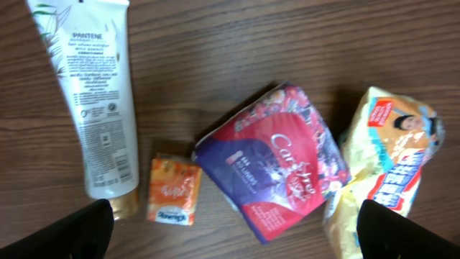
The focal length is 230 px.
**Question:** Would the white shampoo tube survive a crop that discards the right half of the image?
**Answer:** Yes.

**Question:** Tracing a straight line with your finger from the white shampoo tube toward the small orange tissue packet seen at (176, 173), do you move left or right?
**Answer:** Right.

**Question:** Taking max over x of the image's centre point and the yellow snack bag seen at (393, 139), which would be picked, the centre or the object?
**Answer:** The object.

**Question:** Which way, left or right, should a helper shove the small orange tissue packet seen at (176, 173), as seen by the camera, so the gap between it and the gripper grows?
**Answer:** Left.

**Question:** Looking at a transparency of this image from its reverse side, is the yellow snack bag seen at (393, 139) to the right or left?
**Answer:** Left.

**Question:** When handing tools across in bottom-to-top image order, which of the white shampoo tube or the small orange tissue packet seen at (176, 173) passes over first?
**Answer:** The small orange tissue packet.

